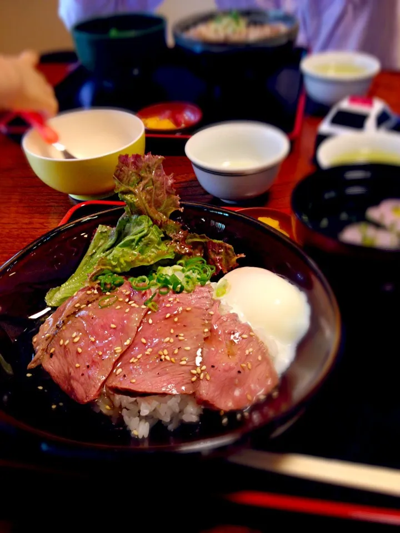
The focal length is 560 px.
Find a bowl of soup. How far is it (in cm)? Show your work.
Position in the image: (237, 158)
Edge pixels: (191, 165), (288, 150)
Size in pixels = sqrt((288 - 191)**2 + (165 - 150)**2) = 98 px
True size ~ 7.9 cm
Distance = focal length * true size / size in pixels = 560 * 7.9 / 98 = 45.1 cm
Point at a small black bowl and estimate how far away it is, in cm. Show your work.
Position in the image: (119, 43)
Edge pixels: (76, 51), (165, 36)
Size in pixels = sqrt((165 - 76)**2 + (51 - 36)**2) = 90 px
True size ~ 10.2 cm
Distance = focal length * true size / size in pixels = 560 * 10.2 / 90 = 63.5 cm
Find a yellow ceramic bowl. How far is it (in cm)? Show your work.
Position in the image: (88, 148)
Edge pixels: (34, 171), (143, 126)
Size in pixels = sqrt((143 - 34)**2 + (171 - 126)**2) = 118 px
True size ~ 9.4 cm
Distance = focal length * true size / size in pixels = 560 * 9.4 / 118 = 44.6 cm
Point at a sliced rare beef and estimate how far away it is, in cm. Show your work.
Position in the image: (88, 340)
Edge pixels: (53, 378), (133, 290)
Size in pixels = sqrt((133 - 53)**2 + (378 - 290)**2) = 119 px
True size ~ 7.9 cm
Distance = focal length * true size / size in pixels = 560 * 7.9 / 119 = 37.2 cm
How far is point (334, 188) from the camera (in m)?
0.374
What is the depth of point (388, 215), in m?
0.369
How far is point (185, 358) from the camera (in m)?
0.357
